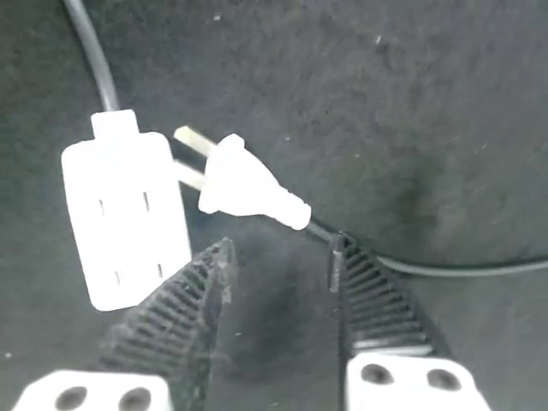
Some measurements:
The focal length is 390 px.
From the camera, how far is the white two-prong plug at (244, 187), in centimeters?
12.7
Estimate the true distance between point (202, 101) and the white two-prong plug at (244, 187). Give it in centimeters.
3.0
What's the distance to point (433, 171) from the camera position, in centimeters?
14.6
From this vantage point, how far off is point (253, 218), in centimeters?
13.6
Find the distance between point (520, 110) and point (29, 308). Give it in centimeters.
18.7
If you measured from the camera, would point (202, 101) or point (520, 110) be closer?
point (202, 101)
Find the depth of point (55, 63). Give it in centimeters.
11.1
If I'm looking through this camera, how far away is point (29, 308), in centimeters?
12.9
